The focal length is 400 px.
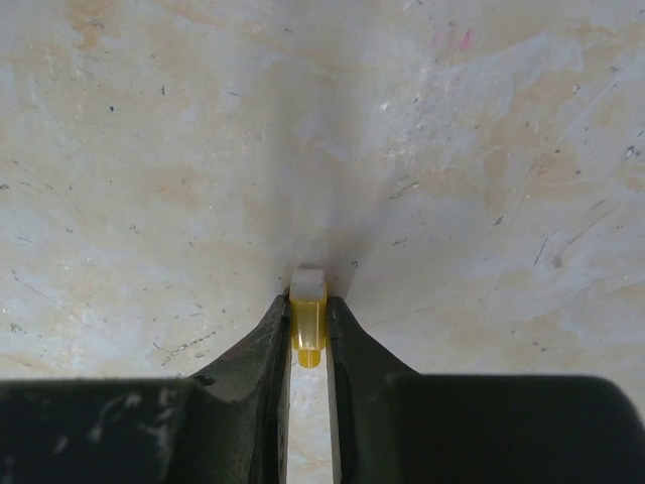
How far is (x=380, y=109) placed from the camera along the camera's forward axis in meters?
0.11

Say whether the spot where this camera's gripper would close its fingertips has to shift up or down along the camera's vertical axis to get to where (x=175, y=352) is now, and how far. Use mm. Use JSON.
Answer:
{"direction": "down", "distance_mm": 25}

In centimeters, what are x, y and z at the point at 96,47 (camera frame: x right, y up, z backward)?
(-6.1, 5.3, -10.5)

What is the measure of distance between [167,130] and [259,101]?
0.03 m

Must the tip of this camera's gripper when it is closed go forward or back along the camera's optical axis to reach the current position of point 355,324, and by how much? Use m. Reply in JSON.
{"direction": "back", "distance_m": 0.042}

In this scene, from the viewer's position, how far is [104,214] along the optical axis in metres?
0.13

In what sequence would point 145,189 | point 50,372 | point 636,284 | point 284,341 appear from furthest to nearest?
point 50,372 > point 636,284 > point 145,189 > point 284,341

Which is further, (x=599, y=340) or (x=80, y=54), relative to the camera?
(x=599, y=340)

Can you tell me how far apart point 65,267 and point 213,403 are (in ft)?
0.43

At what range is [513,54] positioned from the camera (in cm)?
10.5

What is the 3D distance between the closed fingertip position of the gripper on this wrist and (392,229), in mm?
40

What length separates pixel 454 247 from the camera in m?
0.14

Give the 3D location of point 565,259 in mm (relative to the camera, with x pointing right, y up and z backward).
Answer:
(87, -5, -140)

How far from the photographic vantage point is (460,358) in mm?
166

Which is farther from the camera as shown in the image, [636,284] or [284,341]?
[636,284]

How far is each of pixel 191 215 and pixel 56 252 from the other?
0.05 metres

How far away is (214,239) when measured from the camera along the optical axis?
0.14 metres

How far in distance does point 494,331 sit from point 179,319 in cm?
12.5

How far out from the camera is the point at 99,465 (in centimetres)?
2.9

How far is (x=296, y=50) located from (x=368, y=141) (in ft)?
0.10

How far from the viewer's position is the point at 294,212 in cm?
13.0

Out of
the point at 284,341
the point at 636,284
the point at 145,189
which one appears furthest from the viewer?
the point at 636,284

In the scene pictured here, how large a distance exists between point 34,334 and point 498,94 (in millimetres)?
191

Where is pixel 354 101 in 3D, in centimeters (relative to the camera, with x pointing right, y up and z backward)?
(0.9, 4.1, -11.2)

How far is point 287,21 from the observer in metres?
0.10

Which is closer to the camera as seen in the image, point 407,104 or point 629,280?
point 407,104

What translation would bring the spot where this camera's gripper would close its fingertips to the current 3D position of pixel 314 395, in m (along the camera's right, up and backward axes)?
(0.000, -0.048, -0.030)
